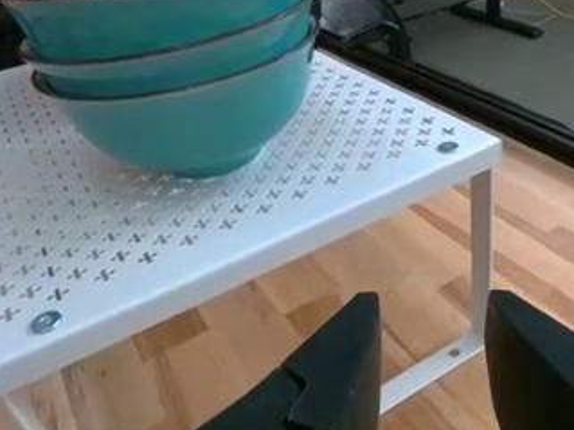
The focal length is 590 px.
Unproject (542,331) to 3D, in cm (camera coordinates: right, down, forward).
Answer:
(3.7, 1.7, 7.9)

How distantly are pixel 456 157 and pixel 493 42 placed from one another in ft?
10.17

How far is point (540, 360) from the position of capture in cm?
7.1

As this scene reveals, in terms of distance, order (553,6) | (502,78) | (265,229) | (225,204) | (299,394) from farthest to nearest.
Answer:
(553,6), (502,78), (225,204), (265,229), (299,394)

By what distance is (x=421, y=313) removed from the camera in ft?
1.20

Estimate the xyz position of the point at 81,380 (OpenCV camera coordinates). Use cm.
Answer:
(-12.4, 10.2, 38.1)

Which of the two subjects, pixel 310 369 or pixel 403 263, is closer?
pixel 310 369

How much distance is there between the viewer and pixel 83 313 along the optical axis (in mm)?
208

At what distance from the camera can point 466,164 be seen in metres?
0.25

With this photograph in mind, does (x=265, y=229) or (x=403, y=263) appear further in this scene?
(x=403, y=263)

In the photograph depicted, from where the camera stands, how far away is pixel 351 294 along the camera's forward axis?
390 millimetres

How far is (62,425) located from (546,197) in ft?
1.21

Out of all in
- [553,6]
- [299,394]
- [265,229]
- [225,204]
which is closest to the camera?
[299,394]

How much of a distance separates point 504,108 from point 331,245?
0.795ft

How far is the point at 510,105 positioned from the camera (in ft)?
1.77

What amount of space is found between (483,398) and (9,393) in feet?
0.73

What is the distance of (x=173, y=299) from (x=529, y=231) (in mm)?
291

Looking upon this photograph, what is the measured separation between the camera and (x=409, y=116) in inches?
11.44

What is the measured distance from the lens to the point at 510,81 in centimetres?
259.7

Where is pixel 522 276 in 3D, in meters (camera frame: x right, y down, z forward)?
(0.159, 0.041, 0.369)

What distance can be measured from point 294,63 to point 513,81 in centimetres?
264.6

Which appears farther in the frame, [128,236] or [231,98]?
[128,236]

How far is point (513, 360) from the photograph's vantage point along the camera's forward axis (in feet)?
0.27
